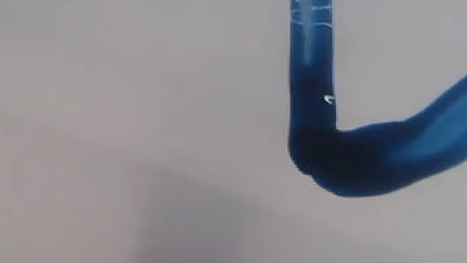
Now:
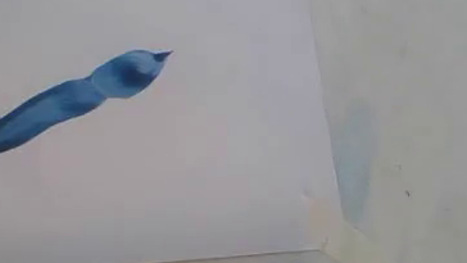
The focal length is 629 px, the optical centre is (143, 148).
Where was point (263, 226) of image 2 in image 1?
out of view
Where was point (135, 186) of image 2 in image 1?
out of view
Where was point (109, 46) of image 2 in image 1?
out of view
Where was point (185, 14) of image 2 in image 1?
out of view
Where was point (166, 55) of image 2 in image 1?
out of view
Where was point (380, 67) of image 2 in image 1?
out of view
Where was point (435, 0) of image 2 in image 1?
out of view
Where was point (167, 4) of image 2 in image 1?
out of view
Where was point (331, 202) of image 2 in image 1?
out of view
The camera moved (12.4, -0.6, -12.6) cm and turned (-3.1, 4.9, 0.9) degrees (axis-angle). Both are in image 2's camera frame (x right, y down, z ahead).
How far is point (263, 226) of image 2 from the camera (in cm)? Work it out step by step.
Same point in image 1: out of view, so can't triangulate
Depth ≈ 31.5 cm
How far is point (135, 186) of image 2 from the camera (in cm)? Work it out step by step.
Same point in image 1: out of view, so can't triangulate
Depth ≈ 30.3 cm
